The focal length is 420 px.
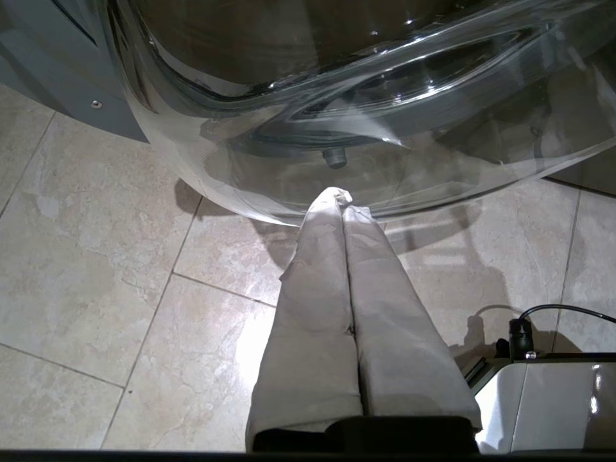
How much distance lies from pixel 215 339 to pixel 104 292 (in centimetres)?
21.6

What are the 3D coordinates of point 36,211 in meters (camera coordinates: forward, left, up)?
(0.758, 0.505, 0.036)

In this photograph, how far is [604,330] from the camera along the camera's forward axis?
2.361 ft

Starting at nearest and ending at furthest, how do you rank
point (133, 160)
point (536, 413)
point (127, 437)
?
1. point (536, 413)
2. point (127, 437)
3. point (133, 160)

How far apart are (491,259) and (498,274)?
0.099 ft

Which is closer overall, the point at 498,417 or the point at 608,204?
the point at 498,417

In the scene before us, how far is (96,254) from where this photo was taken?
74.0cm

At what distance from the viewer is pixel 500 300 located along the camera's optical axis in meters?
0.733

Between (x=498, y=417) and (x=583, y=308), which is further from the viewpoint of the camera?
(x=583, y=308)

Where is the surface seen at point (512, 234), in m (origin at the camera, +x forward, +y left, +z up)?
(0.766, -0.375, -0.007)

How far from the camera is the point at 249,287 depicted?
0.729 m

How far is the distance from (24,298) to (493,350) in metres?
0.824

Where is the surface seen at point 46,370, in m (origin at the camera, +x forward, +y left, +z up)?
(0.689, 0.445, -0.238)

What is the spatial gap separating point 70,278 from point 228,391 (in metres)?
0.347

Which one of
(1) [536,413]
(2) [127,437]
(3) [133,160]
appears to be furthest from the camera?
(3) [133,160]

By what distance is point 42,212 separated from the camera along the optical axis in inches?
29.84

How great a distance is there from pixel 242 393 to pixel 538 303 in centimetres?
53.8

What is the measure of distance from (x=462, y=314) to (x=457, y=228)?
15.8cm

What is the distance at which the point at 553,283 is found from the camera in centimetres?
74.2

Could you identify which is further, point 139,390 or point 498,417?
point 139,390

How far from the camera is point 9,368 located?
0.689 metres

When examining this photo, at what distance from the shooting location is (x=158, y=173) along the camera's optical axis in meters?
0.783

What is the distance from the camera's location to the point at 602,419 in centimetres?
46.2
